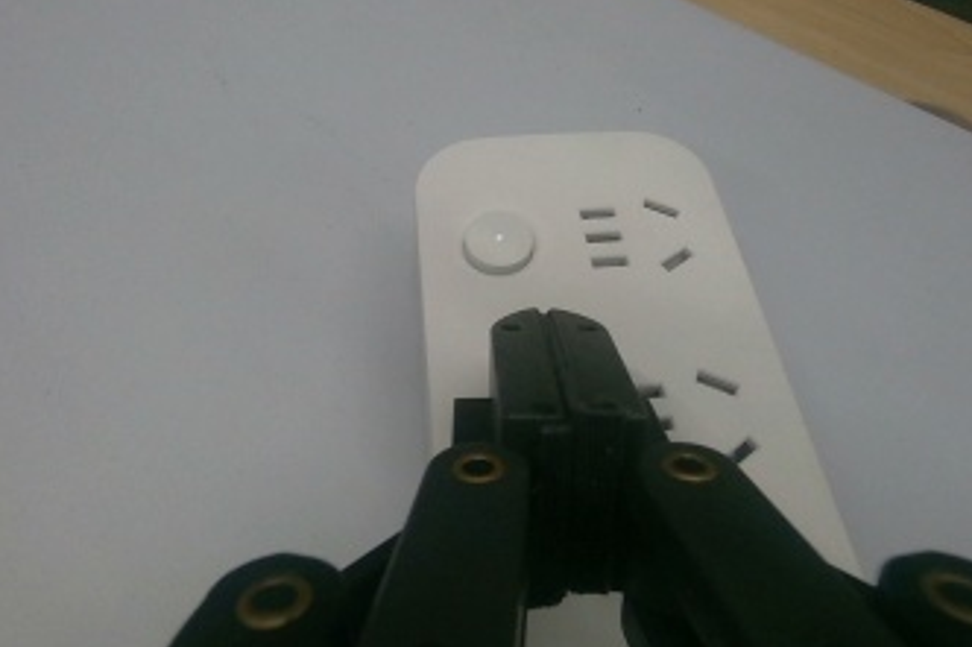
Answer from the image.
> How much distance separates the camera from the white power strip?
13.0 cm
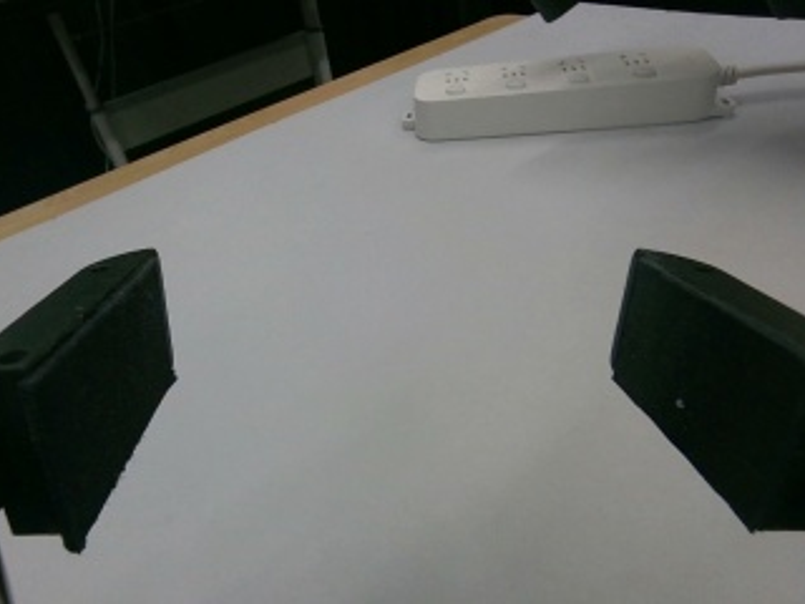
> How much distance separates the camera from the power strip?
35.4 cm
